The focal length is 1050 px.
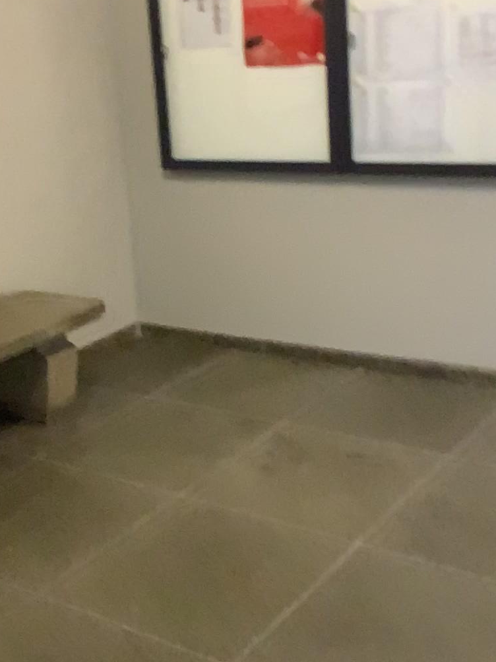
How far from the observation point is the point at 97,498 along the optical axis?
3.64 meters

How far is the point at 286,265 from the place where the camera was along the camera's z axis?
4797mm

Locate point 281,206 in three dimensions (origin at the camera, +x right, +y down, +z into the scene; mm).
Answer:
(150, -563, 4716)

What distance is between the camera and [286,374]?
466 centimetres

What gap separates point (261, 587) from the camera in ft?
9.93

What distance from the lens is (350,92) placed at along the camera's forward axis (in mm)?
4344

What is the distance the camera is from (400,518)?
11.0 ft

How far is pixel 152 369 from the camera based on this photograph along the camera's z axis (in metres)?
4.85

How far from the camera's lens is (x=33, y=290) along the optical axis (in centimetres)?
474

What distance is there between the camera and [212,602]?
297 centimetres
